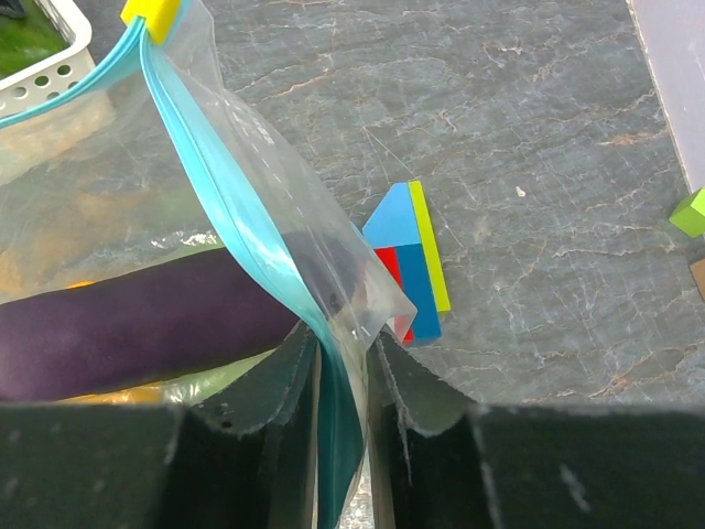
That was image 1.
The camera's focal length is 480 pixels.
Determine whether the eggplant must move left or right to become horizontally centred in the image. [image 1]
right
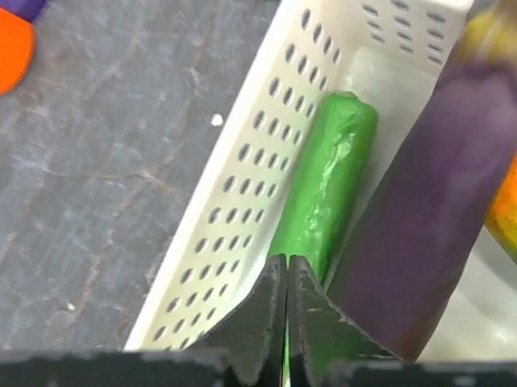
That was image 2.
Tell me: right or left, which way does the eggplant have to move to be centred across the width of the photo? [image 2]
left
